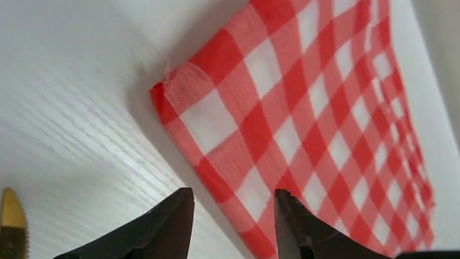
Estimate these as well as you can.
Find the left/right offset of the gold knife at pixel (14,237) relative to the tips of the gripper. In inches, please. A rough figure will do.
left: 4 in

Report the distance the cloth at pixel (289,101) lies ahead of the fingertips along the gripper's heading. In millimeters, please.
about 110 mm

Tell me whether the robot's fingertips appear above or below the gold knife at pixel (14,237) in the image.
above

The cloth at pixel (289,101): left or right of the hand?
right

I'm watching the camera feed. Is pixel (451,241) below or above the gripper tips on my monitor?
below

